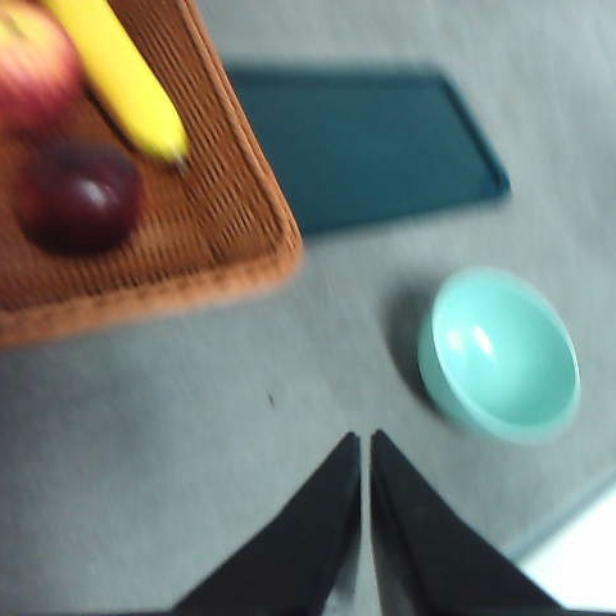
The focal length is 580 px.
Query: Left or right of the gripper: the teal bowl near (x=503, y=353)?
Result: right
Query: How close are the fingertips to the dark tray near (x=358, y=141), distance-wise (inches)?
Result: about 16.2 in
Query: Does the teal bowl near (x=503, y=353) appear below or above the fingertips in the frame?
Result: above
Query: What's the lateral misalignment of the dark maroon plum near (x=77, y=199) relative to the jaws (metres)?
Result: 0.144 m to the left
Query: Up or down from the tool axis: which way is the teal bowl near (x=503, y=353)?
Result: down
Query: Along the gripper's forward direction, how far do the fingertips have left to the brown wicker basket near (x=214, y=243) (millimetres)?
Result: about 264 mm
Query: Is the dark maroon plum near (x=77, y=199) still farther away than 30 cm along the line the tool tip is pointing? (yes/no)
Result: no
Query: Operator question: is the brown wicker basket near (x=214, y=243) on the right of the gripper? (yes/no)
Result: no
